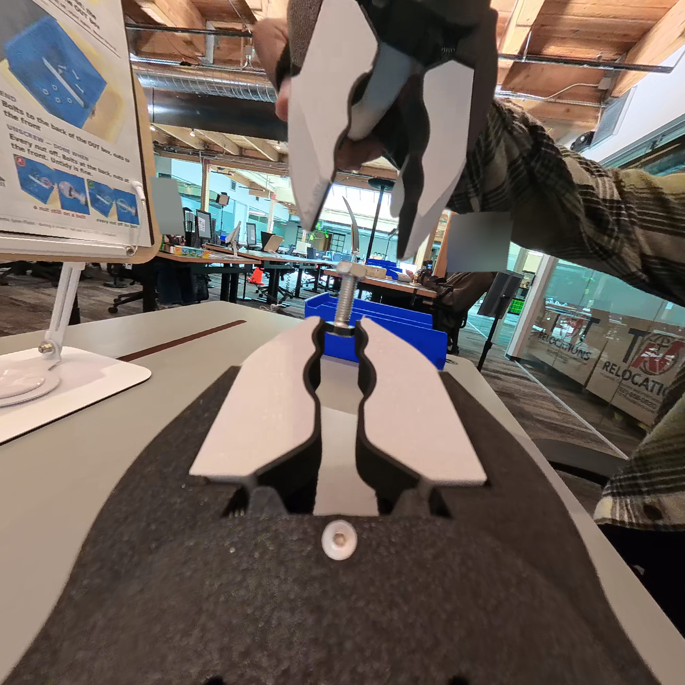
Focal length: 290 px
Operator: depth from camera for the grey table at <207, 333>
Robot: 58.2 centimeters.
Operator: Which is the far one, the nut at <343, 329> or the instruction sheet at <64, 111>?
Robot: The instruction sheet.
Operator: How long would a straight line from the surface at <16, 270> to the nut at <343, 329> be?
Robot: 477.4 centimeters.
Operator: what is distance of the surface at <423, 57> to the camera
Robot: 13.8 centimeters.
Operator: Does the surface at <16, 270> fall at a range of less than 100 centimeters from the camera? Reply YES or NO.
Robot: NO.
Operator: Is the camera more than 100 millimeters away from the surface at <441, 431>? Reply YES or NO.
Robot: NO.
